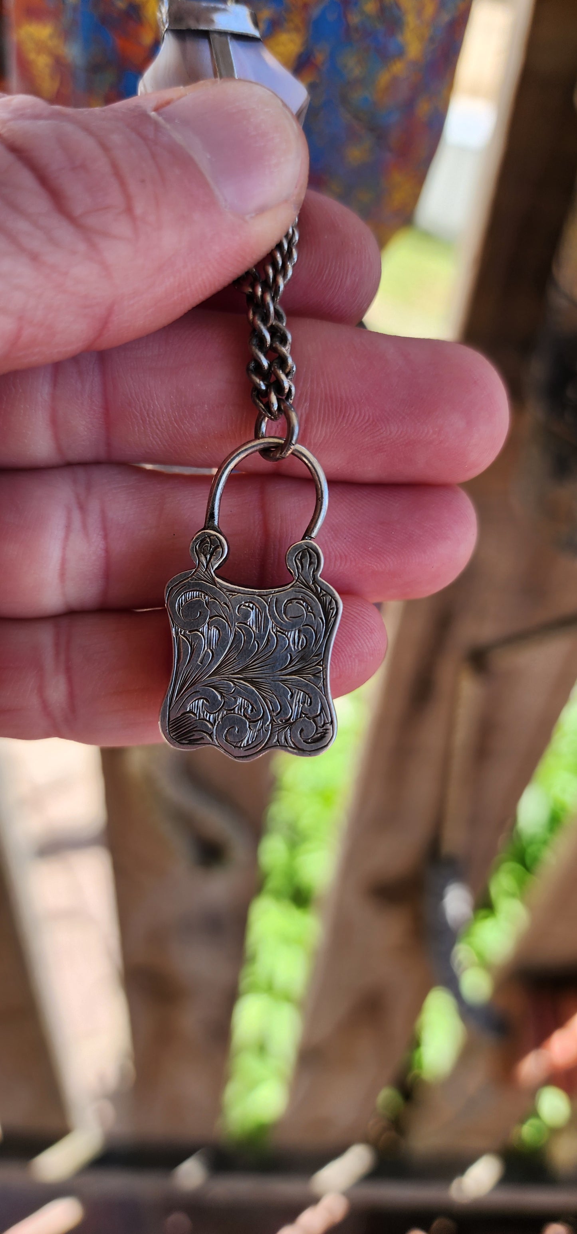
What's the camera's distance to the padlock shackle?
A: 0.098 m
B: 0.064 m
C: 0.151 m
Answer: C
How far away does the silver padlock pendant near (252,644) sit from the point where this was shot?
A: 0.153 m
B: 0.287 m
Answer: A
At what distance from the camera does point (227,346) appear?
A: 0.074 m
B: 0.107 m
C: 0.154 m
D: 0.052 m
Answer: C
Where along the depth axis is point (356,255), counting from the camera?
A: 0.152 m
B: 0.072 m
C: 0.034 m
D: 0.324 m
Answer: A
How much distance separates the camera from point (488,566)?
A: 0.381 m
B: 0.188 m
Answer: B
